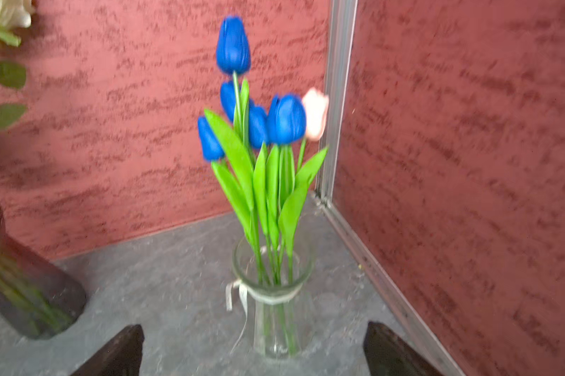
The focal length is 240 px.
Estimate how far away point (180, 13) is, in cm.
36.2
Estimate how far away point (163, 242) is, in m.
0.541
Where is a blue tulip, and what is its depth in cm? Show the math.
Position in the image: (232, 45)
Edge pixels: (217, 46), (248, 44)
Size in the image = √((248 - 217)² + (46 - 44)²) = 31 px
Physical size ≈ 2.9 cm
Depth = focal length · physical size / size in the image = 240 · 2.9 / 31 = 22.5 cm
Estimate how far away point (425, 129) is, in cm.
32.1
